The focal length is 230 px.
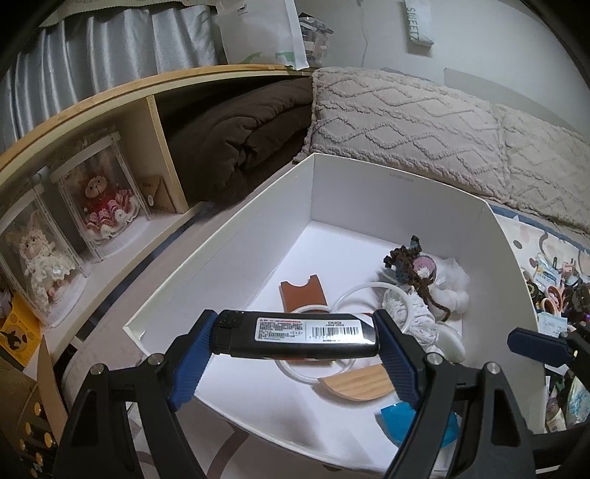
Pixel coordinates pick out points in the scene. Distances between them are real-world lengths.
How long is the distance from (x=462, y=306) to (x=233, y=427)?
10.90 inches

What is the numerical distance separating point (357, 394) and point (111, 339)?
321 mm

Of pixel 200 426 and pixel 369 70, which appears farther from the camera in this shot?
pixel 369 70

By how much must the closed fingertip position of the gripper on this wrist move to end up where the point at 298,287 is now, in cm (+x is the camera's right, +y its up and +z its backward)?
(0.6, -0.4, -12.7)

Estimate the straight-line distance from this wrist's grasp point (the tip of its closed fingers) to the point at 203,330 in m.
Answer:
0.06

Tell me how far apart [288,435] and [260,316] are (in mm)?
129

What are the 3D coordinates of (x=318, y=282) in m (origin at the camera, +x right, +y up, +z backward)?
(0.030, -0.035, -0.262)

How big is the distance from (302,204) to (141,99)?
0.34 meters

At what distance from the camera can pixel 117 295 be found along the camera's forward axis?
0.971 ft

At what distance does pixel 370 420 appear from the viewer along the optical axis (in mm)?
150

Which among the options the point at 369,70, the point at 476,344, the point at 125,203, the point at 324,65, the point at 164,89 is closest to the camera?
the point at 476,344

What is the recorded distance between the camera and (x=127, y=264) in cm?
31.7

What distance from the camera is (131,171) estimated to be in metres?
0.38

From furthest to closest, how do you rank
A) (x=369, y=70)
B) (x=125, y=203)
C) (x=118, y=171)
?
(x=369, y=70) > (x=125, y=203) > (x=118, y=171)

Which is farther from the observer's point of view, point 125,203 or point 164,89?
point 125,203

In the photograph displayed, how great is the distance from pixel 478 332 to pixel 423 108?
24.20 inches

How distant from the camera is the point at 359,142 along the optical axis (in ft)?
1.80

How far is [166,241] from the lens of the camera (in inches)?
15.51

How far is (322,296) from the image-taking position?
247mm

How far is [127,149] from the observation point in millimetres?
333

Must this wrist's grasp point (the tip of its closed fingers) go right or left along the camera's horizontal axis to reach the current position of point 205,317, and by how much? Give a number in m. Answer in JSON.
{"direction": "left", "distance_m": 0.041}

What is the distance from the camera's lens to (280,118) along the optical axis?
0.48m

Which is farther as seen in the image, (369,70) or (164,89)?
(369,70)

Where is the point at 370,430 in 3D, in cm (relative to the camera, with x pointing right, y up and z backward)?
(6.7, -15.4, -14.3)

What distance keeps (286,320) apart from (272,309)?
14.2cm

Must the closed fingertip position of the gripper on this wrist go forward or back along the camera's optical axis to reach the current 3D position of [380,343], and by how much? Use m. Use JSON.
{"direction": "back", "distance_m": 0.034}

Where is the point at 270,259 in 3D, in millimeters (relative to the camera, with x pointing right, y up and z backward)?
(-26, -8, -264)
